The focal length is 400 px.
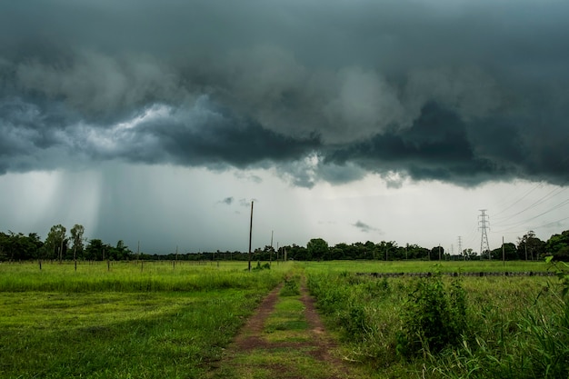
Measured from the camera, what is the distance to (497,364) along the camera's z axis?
543 cm

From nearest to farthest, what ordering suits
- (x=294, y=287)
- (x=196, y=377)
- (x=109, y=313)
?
(x=196, y=377), (x=109, y=313), (x=294, y=287)

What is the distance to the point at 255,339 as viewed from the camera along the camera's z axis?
11367mm

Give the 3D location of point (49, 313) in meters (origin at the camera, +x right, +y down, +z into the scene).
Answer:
(-10.86, 5.71, 18.41)

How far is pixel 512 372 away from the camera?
15.8ft

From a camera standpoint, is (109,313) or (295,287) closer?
(109,313)

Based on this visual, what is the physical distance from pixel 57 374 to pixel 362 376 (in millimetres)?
5917

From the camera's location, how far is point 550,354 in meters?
4.57

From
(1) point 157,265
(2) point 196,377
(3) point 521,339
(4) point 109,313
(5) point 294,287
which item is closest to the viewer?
(3) point 521,339

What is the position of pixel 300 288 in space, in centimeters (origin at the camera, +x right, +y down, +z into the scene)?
(123, 768, 3088)

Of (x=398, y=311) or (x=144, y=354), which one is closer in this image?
(x=144, y=354)

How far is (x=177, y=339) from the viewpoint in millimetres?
10641

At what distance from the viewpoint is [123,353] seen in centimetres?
917

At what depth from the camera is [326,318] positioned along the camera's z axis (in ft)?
48.8

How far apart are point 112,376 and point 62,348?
4.26 meters

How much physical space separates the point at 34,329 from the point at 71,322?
5.59 ft

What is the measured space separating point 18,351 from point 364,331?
8986mm

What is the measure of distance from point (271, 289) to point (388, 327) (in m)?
22.1

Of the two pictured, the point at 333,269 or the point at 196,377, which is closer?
the point at 196,377

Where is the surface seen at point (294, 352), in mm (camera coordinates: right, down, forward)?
(230, 3928, 9617)

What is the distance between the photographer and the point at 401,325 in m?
8.99

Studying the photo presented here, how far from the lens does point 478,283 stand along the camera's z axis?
1162 inches

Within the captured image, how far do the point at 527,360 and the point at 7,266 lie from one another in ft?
206
